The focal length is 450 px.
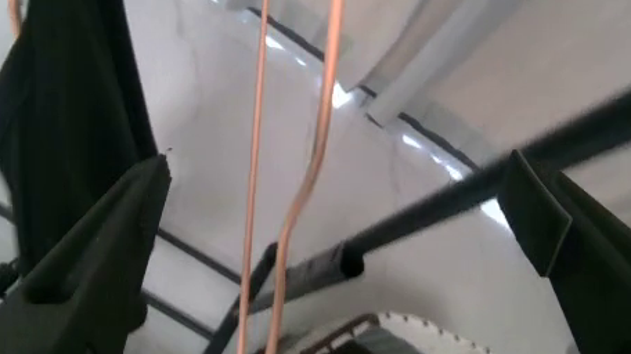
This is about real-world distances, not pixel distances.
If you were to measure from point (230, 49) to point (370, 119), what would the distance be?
1.512ft

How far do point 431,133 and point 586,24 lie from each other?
0.528m

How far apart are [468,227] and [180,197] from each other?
2.774ft

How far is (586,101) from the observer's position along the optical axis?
41.73 inches

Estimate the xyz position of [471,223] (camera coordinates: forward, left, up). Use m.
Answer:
(1.377, -0.474, -0.141)

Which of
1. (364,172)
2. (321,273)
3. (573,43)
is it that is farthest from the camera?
(364,172)

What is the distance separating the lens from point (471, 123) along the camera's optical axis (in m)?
1.285

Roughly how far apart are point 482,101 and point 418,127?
22.3 cm

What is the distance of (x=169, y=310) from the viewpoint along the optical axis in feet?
3.354

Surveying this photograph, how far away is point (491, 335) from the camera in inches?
50.07

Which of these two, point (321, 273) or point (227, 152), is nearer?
point (321, 273)

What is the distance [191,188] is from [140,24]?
49.9 centimetres

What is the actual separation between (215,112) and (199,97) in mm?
60

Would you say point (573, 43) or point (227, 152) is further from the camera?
point (227, 152)

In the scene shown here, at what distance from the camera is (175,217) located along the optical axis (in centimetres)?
109.0

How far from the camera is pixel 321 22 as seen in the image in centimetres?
128.5

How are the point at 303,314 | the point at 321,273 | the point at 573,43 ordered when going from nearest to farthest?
the point at 321,273 < the point at 573,43 < the point at 303,314

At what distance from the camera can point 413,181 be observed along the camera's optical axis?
1.347m

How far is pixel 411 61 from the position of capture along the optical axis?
1.113 m

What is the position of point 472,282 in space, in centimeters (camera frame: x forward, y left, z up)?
(131.6, -45.8, -30.9)

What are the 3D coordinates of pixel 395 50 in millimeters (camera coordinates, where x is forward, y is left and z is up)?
(1161, -205, 328)

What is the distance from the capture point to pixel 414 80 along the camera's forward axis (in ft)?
3.822
